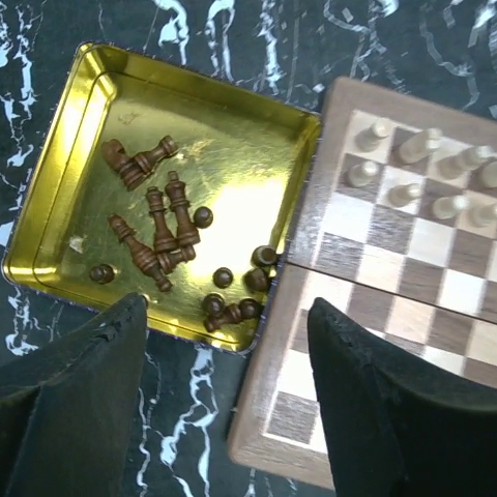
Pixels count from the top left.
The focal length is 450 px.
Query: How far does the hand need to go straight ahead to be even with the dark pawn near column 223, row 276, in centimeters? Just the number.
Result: 11.2
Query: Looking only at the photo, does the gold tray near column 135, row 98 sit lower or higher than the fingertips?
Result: Higher
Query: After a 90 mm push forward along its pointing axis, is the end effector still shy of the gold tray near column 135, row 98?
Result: Yes
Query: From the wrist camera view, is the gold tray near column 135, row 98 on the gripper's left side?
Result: Yes
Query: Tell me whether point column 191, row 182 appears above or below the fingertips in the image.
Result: Above
